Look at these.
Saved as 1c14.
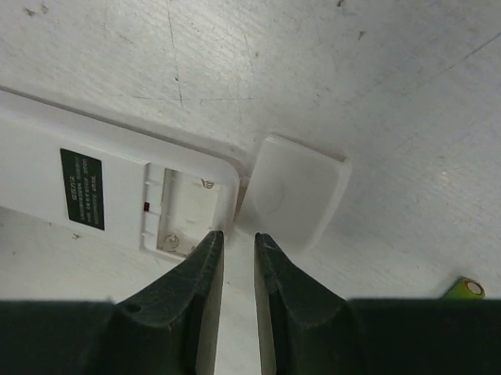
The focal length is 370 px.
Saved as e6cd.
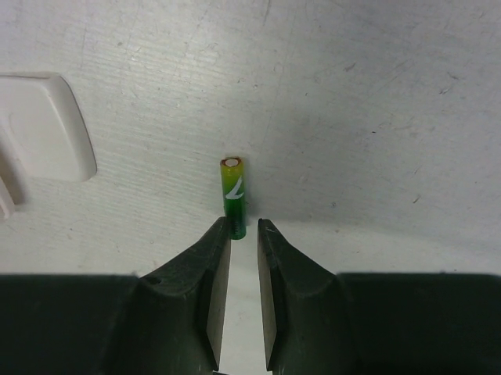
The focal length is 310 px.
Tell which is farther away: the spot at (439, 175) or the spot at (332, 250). The spot at (332, 250).
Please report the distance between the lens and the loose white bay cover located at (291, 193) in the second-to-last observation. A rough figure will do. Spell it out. Fifteen centimetres.
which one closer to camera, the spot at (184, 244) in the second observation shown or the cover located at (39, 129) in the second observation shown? The cover located at (39, 129) in the second observation shown.
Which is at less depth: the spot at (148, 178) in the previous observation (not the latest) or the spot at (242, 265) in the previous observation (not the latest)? The spot at (148, 178) in the previous observation (not the latest).
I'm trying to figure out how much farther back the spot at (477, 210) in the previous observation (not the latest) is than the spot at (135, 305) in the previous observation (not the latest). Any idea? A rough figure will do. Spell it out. Six centimetres.
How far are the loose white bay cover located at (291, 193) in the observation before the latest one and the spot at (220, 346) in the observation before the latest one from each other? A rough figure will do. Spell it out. Thirteen centimetres.
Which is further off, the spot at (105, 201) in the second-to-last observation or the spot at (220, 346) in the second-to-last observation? The spot at (220, 346) in the second-to-last observation.
